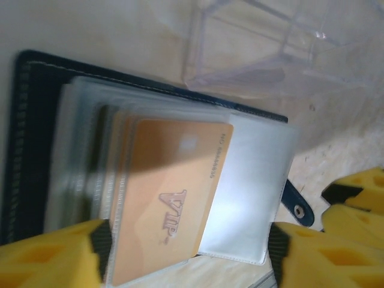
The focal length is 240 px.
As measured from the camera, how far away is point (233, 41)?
0.120 metres

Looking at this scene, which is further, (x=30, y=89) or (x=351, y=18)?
(x=351, y=18)

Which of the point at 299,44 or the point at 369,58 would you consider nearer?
the point at 299,44

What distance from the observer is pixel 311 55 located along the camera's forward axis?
0.551 ft

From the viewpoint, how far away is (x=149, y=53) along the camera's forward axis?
97 millimetres

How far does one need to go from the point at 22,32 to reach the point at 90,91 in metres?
0.025

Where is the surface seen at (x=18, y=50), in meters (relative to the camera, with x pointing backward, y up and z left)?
(-0.072, 0.030, 0.052)

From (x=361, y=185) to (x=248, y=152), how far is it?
69mm

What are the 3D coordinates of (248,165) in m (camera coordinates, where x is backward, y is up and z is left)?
(-0.139, -0.011, -0.036)

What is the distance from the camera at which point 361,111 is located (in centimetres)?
27.1

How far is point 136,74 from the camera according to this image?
3.81 inches

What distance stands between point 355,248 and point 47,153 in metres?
0.106

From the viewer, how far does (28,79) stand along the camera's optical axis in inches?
2.90

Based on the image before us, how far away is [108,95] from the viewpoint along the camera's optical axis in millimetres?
85

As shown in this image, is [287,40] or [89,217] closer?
[89,217]

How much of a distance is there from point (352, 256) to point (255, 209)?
0.085 m

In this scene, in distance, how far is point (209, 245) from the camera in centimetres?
15.2
